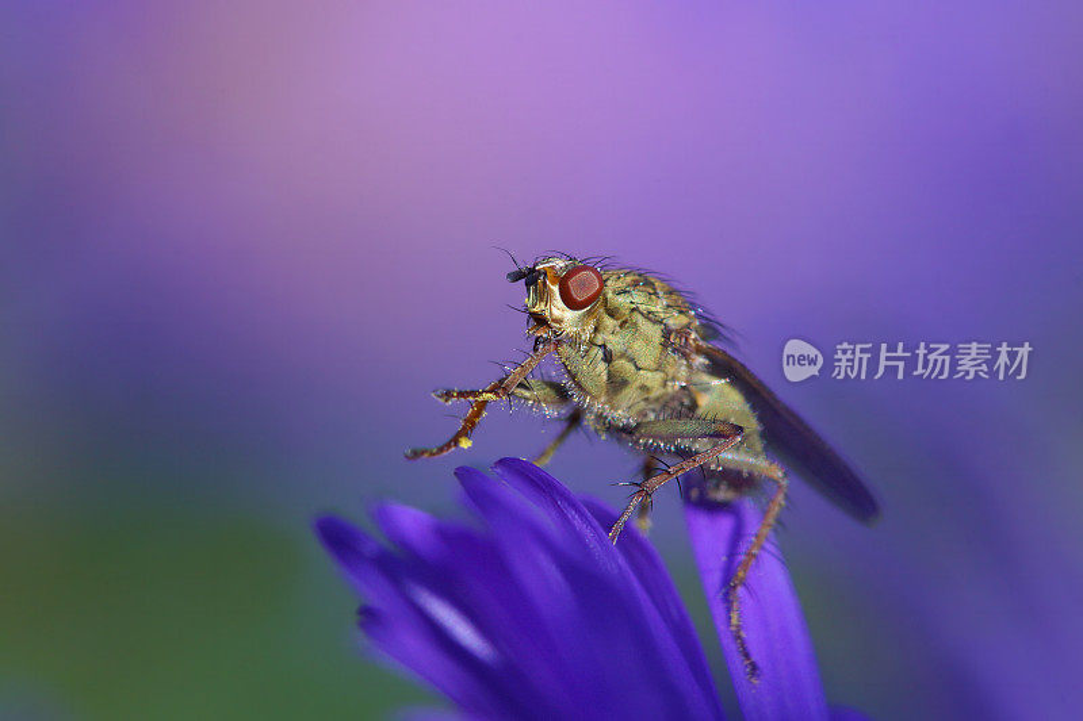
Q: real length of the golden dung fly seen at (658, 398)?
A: 1 cm
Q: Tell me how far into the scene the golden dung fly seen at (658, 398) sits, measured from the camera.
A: 4 cm
